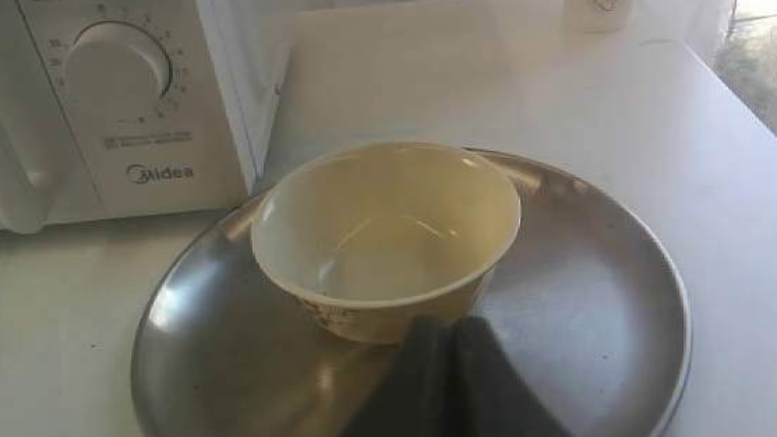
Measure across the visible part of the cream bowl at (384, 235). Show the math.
Real size ≈ 12.7 cm
Opposite edges: (275, 281), (515, 190)
Apparent size = sqrt((515 - 275)^2 + (281 - 190)^2) = 257 px
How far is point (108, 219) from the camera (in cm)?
45.4
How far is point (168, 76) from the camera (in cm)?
37.3
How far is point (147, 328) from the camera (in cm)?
35.3
